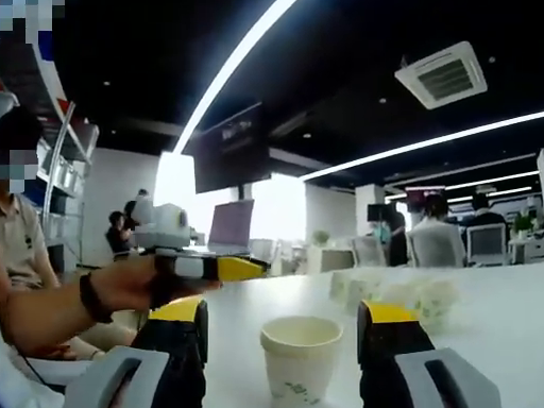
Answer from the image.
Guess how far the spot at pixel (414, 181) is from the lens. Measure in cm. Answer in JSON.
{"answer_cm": 522}
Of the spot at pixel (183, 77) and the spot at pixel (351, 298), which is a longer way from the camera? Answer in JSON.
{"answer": "spot at pixel (183, 77)"}
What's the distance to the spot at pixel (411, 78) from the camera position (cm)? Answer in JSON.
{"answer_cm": 179}
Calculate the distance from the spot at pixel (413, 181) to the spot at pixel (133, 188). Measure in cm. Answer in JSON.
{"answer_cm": 705}
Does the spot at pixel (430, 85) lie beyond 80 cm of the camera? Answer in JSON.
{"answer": true}
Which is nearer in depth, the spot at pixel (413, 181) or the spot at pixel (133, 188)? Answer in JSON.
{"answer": "spot at pixel (133, 188)"}
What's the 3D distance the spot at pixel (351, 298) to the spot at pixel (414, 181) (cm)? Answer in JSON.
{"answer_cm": 609}
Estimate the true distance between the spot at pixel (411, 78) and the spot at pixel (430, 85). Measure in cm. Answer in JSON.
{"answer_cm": 29}
